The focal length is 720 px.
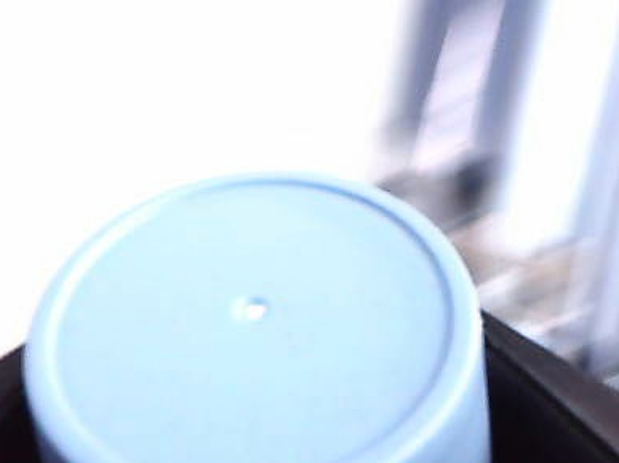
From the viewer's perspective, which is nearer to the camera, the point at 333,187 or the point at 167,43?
the point at 333,187

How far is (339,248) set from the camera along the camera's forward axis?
0.340ft

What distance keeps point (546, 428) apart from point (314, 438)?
1.32 inches

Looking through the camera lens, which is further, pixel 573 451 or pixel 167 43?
pixel 167 43

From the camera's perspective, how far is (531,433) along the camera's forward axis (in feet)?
0.340

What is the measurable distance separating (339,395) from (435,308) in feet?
0.059

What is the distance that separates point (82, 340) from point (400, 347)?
41mm

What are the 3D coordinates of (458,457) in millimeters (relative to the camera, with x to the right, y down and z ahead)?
(18, 27, 90)

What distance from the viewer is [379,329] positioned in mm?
95

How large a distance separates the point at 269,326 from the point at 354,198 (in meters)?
0.025

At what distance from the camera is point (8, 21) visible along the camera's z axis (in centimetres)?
67.0

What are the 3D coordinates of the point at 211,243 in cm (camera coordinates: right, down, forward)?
(-1.4, 0.2, 10.4)

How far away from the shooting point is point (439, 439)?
0.286 feet

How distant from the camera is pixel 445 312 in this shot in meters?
0.097

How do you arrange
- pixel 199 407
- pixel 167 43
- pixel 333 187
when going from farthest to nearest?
pixel 167 43 > pixel 333 187 > pixel 199 407

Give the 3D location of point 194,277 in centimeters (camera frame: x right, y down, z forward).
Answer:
(-1.6, 0.6, 10.0)

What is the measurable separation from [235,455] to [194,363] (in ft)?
0.044

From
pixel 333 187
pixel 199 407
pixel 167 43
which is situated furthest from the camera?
pixel 167 43

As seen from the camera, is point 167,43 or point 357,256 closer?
point 357,256

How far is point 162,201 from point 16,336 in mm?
774

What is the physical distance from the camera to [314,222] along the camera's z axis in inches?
4.20

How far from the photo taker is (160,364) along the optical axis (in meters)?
0.092

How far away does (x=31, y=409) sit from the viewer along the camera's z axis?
91 mm
